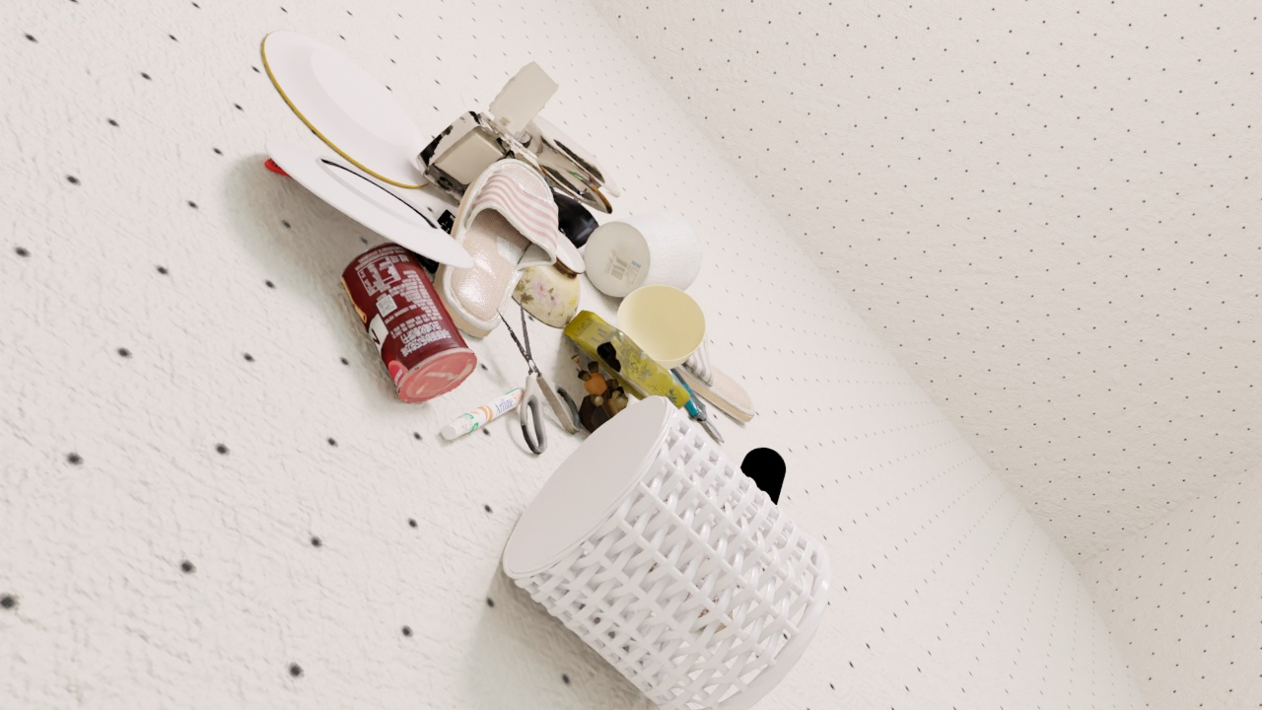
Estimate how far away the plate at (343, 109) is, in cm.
102.6
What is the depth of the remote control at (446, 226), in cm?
98.3
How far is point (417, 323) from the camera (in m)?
0.730
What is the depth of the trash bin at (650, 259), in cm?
131.8
